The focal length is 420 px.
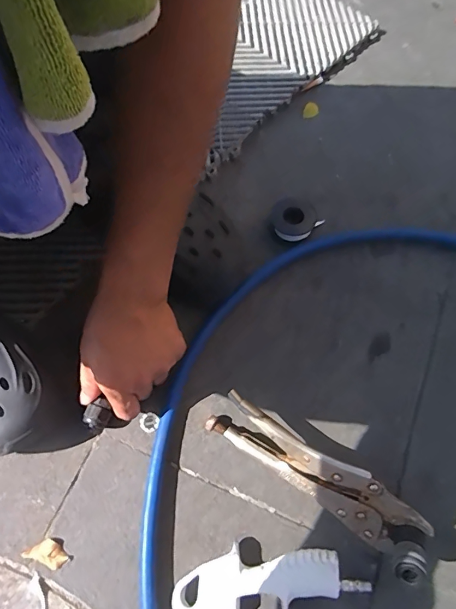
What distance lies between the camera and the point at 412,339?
496mm

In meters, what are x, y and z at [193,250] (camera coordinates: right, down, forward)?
(-0.038, -0.059, 0.464)

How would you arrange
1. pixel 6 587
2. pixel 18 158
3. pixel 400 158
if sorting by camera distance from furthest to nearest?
pixel 400 158 → pixel 6 587 → pixel 18 158

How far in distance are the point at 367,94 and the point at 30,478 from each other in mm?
692

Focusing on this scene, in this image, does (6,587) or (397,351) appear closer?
(6,587)

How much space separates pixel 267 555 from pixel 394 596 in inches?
4.94

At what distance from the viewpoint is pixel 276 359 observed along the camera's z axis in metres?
0.476

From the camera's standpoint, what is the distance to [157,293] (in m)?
0.386

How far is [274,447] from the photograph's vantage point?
16.66 inches

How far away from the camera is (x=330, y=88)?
661 mm

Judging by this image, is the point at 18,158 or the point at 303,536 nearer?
the point at 18,158

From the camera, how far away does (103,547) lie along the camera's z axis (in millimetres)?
403

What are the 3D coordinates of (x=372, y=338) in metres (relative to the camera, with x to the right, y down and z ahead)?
(0.166, 0.039, 0.485)

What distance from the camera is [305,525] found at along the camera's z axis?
0.413 metres

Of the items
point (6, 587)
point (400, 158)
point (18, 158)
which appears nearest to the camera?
point (18, 158)

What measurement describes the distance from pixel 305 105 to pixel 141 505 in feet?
1.910

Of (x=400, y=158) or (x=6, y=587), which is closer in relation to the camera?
(x=6, y=587)

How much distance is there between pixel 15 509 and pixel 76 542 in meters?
0.070

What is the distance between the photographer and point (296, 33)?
703 millimetres

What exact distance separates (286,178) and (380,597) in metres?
0.486

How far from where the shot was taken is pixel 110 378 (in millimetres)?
383

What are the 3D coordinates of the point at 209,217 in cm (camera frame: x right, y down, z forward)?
(-2.1, -10.0, 49.1)

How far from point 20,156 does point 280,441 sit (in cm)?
33.5
